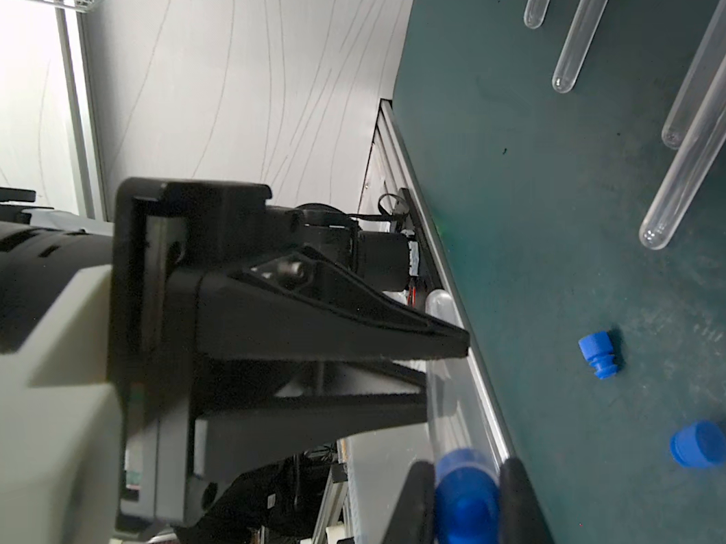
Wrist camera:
Question: Out of the spot at (25, 238) and the spot at (437, 330), which is closer in? Reply in plain English.
Answer: The nearer to the camera, of the spot at (25, 238) and the spot at (437, 330), is the spot at (437, 330).

Question: Out of the spot at (343, 112) and the blue stopper near (467, 514), which is closer in? Reply in plain English.
Answer: The nearer to the camera, of the spot at (343, 112) and the blue stopper near (467, 514), is the blue stopper near (467, 514).

Question: Out of the spot at (60, 206) and the spot at (465, 85), which is closer in? Reply in plain English.
Answer: The nearer to the camera, of the spot at (60, 206) and the spot at (465, 85), is the spot at (465, 85).

Question: Could you estimate how far the spot at (262, 452) is from the camera? Reply in plain English.
Answer: The image puts the spot at (262, 452) at a depth of 149 mm.

Question: Depth of the spot at (173, 305) from the viewer? Reply in plain English.
Answer: The spot at (173, 305) has a depth from the camera of 140 mm.

Question: What distance separates the spot at (60, 206) from the spot at (262, 452)? Reply in plain English.
Answer: Measured point to point, the spot at (60, 206) and the spot at (262, 452) are 744 mm apart.

